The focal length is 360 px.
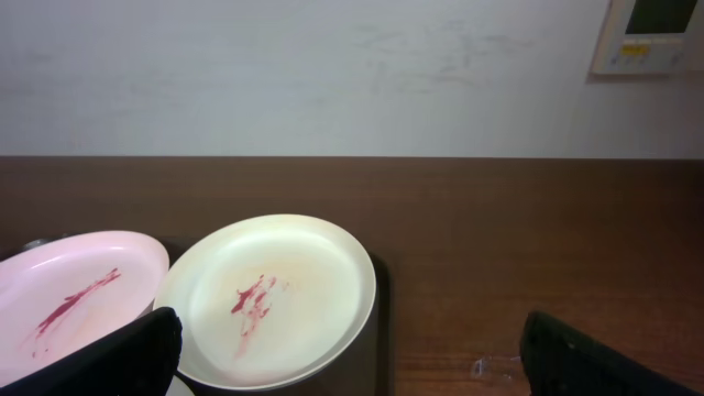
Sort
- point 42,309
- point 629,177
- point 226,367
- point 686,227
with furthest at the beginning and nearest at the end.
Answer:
point 629,177
point 686,227
point 42,309
point 226,367

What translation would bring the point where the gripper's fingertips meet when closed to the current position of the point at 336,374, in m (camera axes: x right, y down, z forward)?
(-0.009, 0.098, 0.171)

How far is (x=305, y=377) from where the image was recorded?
0.788ft

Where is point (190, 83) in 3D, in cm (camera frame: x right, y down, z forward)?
(-25.9, -18.6, 58.3)

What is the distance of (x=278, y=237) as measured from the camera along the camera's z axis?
0.376 metres

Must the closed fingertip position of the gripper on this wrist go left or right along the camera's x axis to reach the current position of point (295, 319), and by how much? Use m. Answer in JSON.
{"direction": "left", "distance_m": 0.044}

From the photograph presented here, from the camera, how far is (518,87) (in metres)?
0.558

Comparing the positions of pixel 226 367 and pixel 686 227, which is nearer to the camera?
pixel 226 367

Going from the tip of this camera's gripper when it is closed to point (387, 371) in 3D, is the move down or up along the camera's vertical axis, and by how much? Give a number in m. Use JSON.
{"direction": "down", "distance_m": 0.096}

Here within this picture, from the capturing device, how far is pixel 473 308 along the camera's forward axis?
0.322 m

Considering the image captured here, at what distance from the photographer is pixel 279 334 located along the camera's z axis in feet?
0.938

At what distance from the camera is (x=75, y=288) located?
34.6 cm

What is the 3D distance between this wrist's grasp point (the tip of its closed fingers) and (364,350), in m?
0.208

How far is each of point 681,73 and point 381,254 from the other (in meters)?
0.541

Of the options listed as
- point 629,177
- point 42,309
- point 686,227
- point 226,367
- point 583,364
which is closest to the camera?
point 583,364

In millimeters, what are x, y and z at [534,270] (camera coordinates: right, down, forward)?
(191, 76, 365)

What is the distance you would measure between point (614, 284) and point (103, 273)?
511 millimetres

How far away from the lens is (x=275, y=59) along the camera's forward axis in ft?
1.834

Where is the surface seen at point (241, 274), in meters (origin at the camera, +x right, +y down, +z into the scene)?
(-0.102, 0.074, 0.340)

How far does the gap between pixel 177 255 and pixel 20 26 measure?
49.0cm

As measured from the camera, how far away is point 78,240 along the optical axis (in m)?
0.384

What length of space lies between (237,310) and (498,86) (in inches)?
19.61

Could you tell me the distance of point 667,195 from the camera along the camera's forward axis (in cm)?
49.5

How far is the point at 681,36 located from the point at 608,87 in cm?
9.8

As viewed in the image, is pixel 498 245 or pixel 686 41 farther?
pixel 686 41

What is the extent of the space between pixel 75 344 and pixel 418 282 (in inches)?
11.86

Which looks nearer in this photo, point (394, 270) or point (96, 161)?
point (394, 270)
